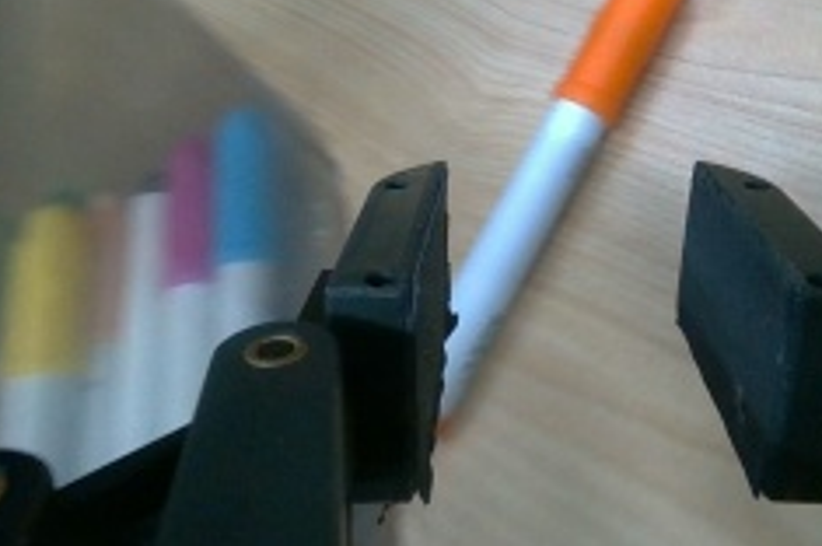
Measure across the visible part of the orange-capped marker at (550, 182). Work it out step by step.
True span ≈ 1.4 cm
Opposite edges: (519, 165), (571, 194)
Span in the image = √((571 − 519)² + (194 − 165)²) = 60 px
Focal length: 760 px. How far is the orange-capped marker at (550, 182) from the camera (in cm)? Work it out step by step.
Distance = focal length × true span ÷ span in the image = 760 × 1.4 ÷ 60 = 17.7 cm
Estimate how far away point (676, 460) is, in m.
0.164
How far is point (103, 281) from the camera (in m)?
0.206
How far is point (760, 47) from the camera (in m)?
0.187
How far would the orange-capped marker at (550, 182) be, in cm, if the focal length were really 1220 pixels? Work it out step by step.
Distance = focal length × true span ÷ span in the image = 1220 × 1.4 ÷ 60 = 28.5 cm
